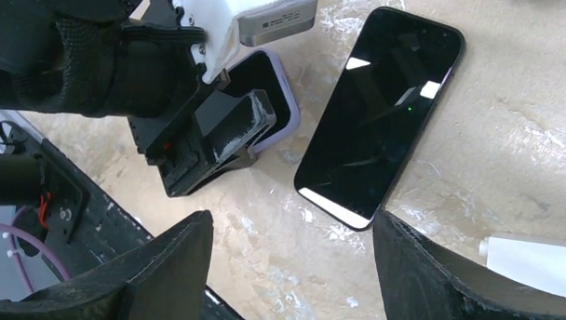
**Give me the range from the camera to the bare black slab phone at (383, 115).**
It's roughly 27.1 cm from the lens.

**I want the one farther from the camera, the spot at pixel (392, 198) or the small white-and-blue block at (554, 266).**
The spot at pixel (392, 198) is further away.

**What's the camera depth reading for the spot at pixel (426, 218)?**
About 25.8 cm.

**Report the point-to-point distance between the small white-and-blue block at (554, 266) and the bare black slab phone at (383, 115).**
They're about 13.2 cm apart.

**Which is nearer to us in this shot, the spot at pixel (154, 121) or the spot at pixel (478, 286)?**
The spot at pixel (478, 286) is in front.

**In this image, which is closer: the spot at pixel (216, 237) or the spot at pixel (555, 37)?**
The spot at pixel (555, 37), it seems.

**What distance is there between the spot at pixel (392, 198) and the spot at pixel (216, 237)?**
~16.3 cm

